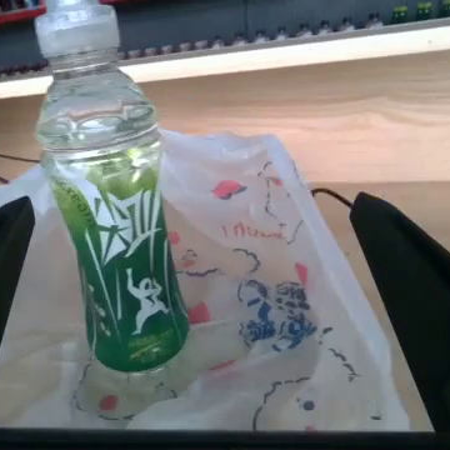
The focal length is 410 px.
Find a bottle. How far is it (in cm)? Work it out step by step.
Location: (124, 261)
Edge pixels: (58, 204), (160, 189)
Size in the image = sqrt((160 - 58)**2 + (204 - 189)**2) = 103 px
True size ~ 5.8 cm
Depth = focal length * true size / size in the image = 410 * 5.8 / 103 = 23.1 cm
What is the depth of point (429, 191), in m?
0.48
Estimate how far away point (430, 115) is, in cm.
47.3
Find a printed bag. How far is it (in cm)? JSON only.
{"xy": [280, 311], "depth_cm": 31.4}
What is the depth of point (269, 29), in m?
1.81
